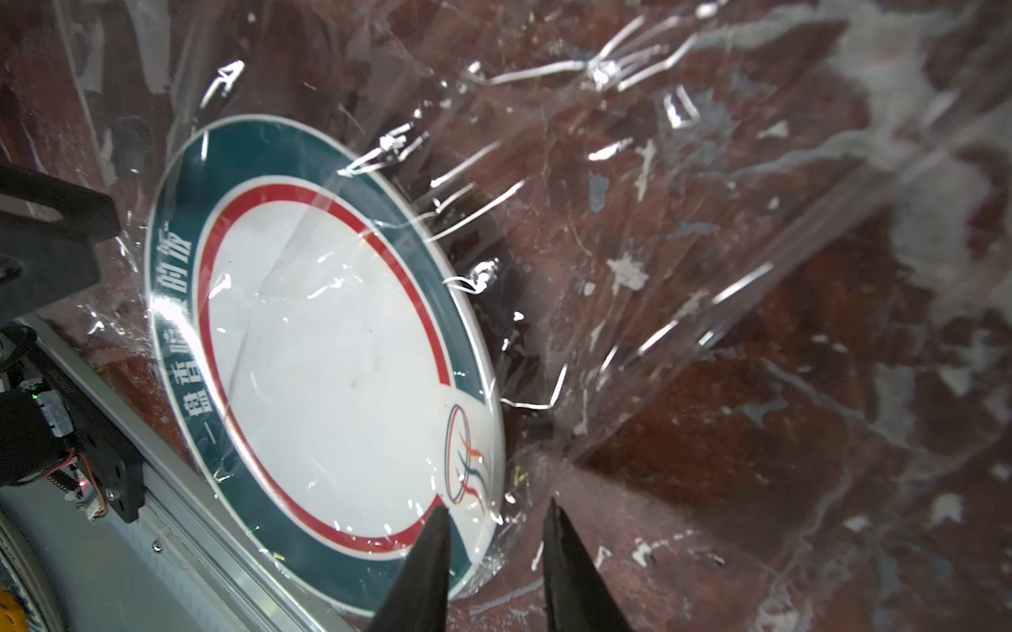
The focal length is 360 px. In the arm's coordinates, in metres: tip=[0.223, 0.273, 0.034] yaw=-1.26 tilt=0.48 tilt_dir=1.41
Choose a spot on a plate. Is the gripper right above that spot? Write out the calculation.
Plate: pixel (321, 354)
Where the gripper would land: (531, 461)
Offset right in the picture ≈ -0.083 m
Offset up in the picture ≈ 0.025 m
Picture right, in the arm's axes = (cos(yaw), sin(yaw)) = (cos(-1.26), sin(-1.26)) = (0.306, -0.952)
Picture up, in the arm's axes = (-sin(yaw), cos(yaw)) = (0.952, 0.306)
Move = offset right · picture right + offset up · picture up = -0.083 · (0.306, -0.952) + 0.025 · (0.952, 0.306) = (-0.002, 0.087) m
Goal = tip + move = (0.223, 0.273) + (-0.002, 0.087) = (0.221, 0.360) m
Length of the move = √((-0.002)² + 0.087²) = 0.087 m
Lined up (within 0.02 m)? 0.087 ≥ 0.02, so no
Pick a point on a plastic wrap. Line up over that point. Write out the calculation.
Plastic wrap: pixel (585, 141)
Where the gripper would land: (531, 461)
Offset right in the picture ≈ 0.012 m
Offset up in the picture ≈ 0.091 m
Picture right, in the arm's axes = (cos(yaw), sin(yaw)) = (cos(-1.26), sin(-1.26)) = (0.306, -0.952)
Picture up, in the arm's axes = (-sin(yaw), cos(yaw)) = (0.952, 0.306)
Move = offset right · picture right + offset up · picture up = 0.012 · (0.306, -0.952) + 0.091 · (0.952, 0.306) = (0.090, 0.016) m
Goal = tip + move = (0.223, 0.273) + (0.090, 0.016) = (0.313, 0.289) m
Length of the move = √(0.090² + 0.016²) = 0.091 m
Lined up before the move (within 0.02 m)? 0.091 ≥ 0.02, so no
